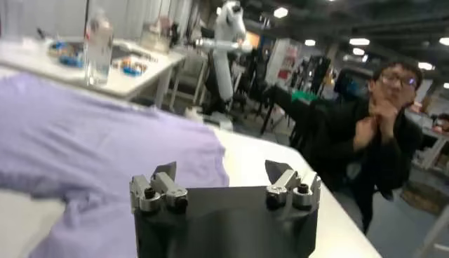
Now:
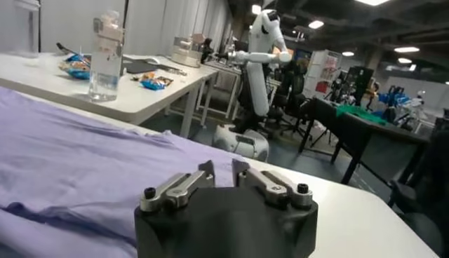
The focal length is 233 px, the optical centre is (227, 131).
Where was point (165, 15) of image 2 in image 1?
out of view
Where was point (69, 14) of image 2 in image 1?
out of view
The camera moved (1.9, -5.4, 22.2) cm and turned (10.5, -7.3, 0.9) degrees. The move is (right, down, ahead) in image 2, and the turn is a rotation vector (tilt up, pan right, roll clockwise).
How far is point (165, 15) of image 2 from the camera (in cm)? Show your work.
Match in image 1: out of view, so can't triangulate
Depth by eye ≈ 392.3 cm
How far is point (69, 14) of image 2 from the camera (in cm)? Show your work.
Match in image 1: out of view, so can't triangulate
Depth by eye ≈ 195.1 cm
